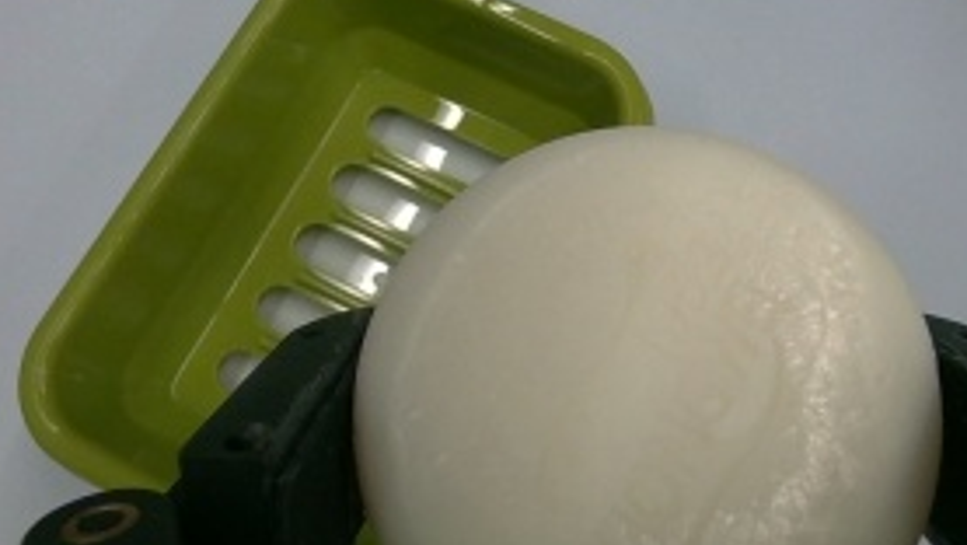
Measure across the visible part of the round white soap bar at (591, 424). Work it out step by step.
Physical size ≈ 6.0 cm
Edge pixels: (357, 424), (937, 424)
Apparent size = 937 - 357 = 580 px
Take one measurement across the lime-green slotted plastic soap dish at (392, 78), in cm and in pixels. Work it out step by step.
Physical size ≈ 13.1 cm
Edge pixels: (23, 381), (518, 5)
Apparent size = √((518 - 23)² + (381 - 5)²) = 622 px
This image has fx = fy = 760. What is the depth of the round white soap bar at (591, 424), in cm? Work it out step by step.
Distance = focal length · physical size / apparent size = 760 · 6.0 / 580 = 7.9 cm
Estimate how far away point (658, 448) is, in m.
0.073
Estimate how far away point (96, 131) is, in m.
0.206
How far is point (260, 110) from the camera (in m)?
0.180
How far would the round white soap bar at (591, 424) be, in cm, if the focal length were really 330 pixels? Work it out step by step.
Distance = focal length · physical size / apparent size = 330 · 6.0 / 580 = 3.4 cm
